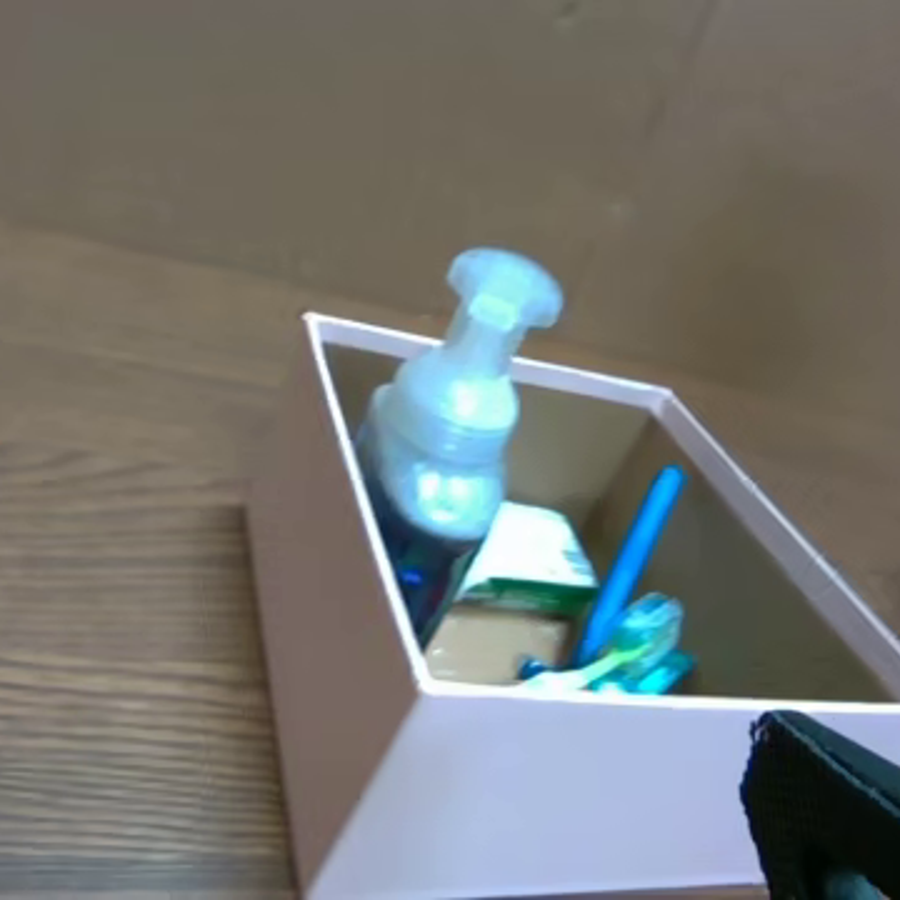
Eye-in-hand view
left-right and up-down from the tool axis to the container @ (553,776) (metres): right: 0.055 / down: 0.102
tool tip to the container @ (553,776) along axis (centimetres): 8.7
